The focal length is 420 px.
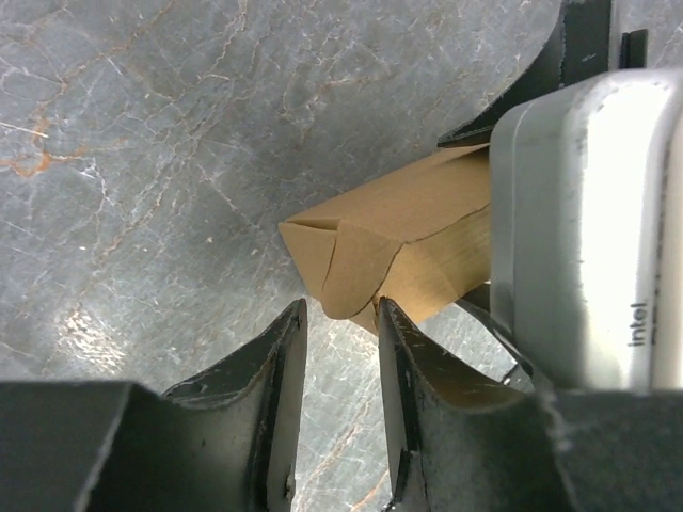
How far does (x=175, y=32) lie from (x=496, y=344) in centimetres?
30.0

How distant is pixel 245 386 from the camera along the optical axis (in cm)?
7.5

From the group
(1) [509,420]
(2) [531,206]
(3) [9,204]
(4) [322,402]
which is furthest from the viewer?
(4) [322,402]

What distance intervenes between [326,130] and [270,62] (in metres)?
0.05

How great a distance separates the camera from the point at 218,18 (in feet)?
0.77

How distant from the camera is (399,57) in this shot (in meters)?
0.28

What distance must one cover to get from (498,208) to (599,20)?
0.06m

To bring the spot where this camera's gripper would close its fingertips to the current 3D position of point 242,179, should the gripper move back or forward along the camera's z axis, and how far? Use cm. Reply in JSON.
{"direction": "forward", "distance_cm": 9.5}

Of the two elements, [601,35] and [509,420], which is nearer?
[509,420]

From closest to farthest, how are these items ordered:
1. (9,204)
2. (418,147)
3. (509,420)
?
(509,420) → (9,204) → (418,147)

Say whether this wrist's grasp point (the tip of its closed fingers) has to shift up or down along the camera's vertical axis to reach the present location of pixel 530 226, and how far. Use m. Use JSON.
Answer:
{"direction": "up", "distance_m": 0.024}

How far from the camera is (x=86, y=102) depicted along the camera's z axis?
211 millimetres

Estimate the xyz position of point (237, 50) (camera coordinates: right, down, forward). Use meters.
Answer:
(-0.064, -0.119, 0.240)

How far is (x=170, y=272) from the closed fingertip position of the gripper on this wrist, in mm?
126

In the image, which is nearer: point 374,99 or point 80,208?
point 80,208

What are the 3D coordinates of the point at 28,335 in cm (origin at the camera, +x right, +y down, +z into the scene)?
(-15.9, 3.9, 20.5)

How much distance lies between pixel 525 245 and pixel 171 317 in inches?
8.34

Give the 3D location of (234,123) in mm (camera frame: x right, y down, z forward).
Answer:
(-66, -77, 240)

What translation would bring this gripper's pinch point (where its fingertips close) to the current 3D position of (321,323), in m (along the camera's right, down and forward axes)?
(-0.014, 0.023, 0.118)

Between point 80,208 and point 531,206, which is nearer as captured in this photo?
point 531,206

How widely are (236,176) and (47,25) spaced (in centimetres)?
11.3

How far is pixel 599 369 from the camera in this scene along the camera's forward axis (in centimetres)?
5.6

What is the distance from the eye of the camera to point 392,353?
0.352 feet

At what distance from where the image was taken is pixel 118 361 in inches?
8.72

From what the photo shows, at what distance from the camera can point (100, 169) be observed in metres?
0.21

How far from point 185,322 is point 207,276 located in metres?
0.03

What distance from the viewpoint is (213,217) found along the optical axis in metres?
0.24
